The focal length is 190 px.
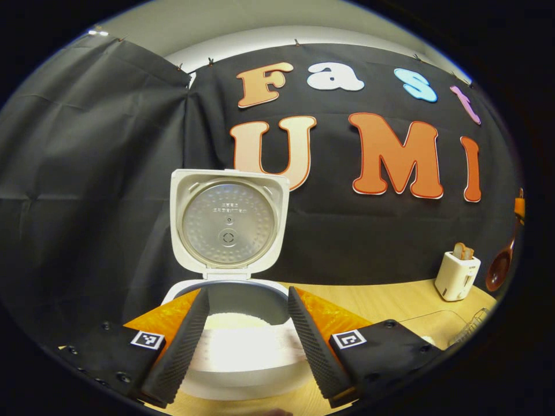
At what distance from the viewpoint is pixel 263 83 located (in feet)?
2.274

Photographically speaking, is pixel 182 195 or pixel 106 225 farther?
pixel 106 225

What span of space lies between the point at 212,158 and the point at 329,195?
60.4cm

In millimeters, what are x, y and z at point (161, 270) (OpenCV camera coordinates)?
(-497, 314, 652)

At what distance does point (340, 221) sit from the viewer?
616mm

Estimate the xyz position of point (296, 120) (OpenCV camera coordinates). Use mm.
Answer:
(85, -371, 625)

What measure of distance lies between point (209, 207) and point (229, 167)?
1.591 feet

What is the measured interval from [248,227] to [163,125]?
799 mm

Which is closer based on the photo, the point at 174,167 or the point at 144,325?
the point at 144,325

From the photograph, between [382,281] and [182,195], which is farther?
[382,281]

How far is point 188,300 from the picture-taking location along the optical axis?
0.111 meters

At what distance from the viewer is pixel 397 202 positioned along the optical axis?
531 millimetres

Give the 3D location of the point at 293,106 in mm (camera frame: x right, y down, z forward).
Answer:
(83, -454, 633)

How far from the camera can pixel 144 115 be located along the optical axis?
59.5cm

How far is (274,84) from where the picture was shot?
0.671 meters

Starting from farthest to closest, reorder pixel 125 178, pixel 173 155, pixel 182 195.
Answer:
pixel 173 155
pixel 125 178
pixel 182 195

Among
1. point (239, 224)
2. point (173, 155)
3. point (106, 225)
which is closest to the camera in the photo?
point (239, 224)

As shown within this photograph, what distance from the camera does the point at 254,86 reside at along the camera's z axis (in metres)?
0.712

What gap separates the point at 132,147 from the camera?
1.825ft

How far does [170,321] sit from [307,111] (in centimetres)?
75.0

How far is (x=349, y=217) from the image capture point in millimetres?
603

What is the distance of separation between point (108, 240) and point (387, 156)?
103.9 cm

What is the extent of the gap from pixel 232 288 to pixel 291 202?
1.303 ft
